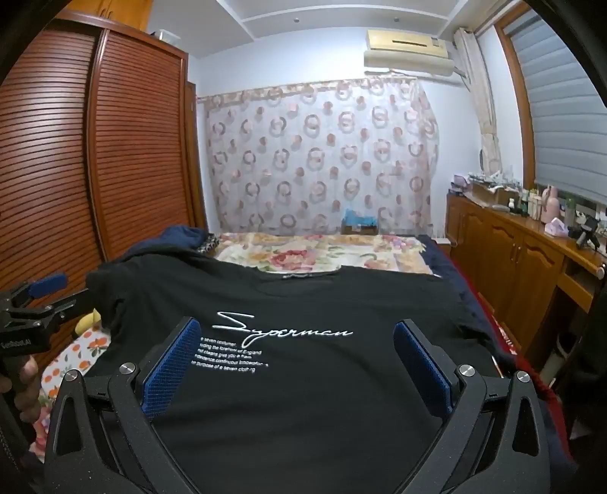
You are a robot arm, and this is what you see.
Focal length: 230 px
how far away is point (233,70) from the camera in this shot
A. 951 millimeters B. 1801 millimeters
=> B
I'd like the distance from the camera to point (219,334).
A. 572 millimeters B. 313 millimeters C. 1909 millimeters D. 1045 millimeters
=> B
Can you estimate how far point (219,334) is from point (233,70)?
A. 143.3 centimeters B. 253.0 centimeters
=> B
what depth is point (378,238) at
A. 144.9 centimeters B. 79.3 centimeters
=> A
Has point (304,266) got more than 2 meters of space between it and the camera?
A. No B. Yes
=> A
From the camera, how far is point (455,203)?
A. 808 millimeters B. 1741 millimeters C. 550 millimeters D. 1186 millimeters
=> B
